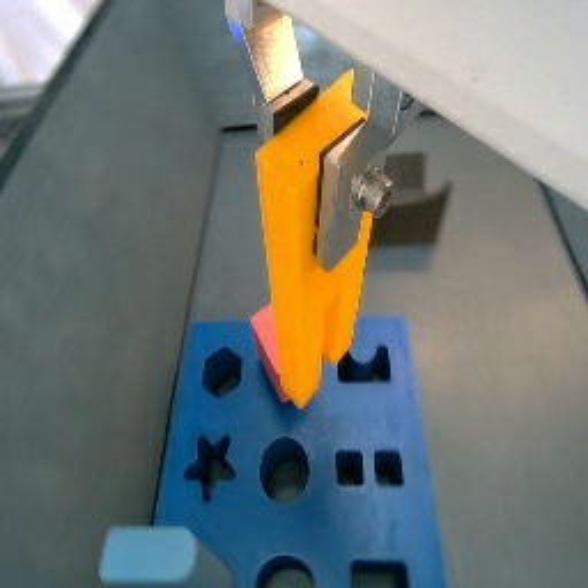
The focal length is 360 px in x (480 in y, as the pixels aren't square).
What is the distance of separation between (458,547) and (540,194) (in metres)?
0.395

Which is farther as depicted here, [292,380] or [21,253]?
[21,253]

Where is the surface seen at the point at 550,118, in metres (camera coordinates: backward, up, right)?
(-0.058, 0.022, 0.043)

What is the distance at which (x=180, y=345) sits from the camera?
1.416 ft

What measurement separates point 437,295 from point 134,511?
0.378m

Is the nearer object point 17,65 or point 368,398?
point 368,398

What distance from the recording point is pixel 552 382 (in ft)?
1.237

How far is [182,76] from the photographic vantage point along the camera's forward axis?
59.7 cm

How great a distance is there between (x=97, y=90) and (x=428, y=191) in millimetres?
465

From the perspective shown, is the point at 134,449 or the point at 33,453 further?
the point at 134,449

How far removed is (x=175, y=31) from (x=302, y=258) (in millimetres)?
616

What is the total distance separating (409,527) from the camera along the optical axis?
281mm

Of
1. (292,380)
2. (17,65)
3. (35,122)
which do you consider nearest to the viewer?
(292,380)

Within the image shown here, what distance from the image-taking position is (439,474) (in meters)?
0.345

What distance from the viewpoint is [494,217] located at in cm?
49.3

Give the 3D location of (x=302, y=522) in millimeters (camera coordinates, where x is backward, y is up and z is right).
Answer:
(-290, -137, 12)

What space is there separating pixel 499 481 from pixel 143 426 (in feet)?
1.152

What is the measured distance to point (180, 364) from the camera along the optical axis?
0.425m

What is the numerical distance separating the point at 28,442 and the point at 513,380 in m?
0.464

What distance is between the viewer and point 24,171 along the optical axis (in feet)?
1.186

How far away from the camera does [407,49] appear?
71 mm

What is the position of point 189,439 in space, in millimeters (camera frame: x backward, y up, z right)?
(-329, -99, -90)

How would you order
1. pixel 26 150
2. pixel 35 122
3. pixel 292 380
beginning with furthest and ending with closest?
pixel 35 122 → pixel 26 150 → pixel 292 380
